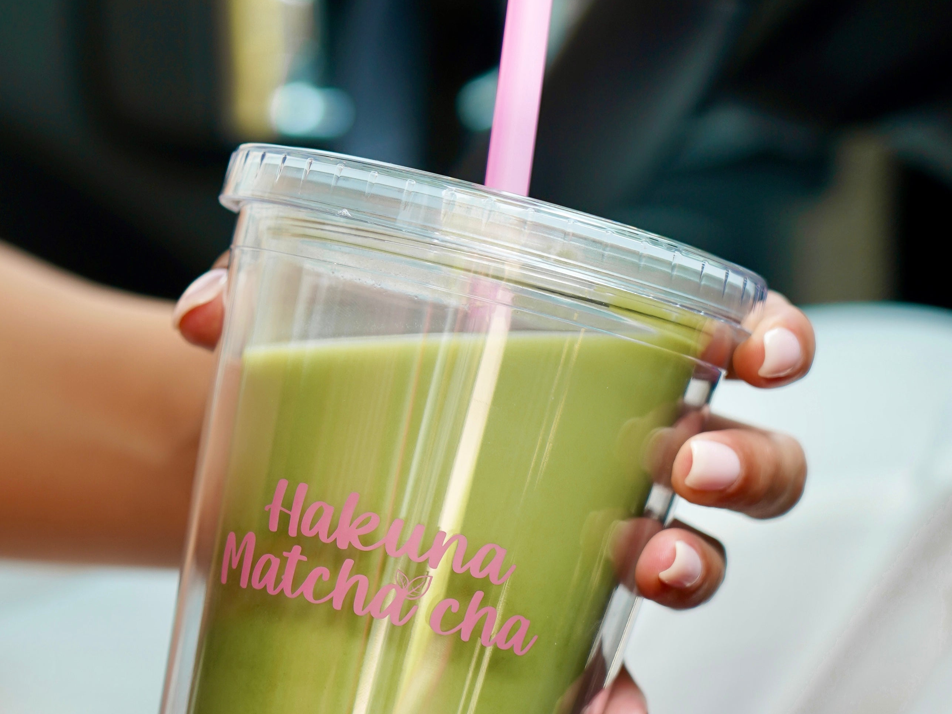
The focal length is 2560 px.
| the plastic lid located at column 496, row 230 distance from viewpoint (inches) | 17.2 |
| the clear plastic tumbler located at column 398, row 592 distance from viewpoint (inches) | 17.6 |
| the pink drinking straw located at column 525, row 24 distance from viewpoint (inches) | 18.5 |
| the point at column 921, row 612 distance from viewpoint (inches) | 24.2 |
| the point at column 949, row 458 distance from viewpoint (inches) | 25.1 |
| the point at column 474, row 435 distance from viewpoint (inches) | 17.5 |
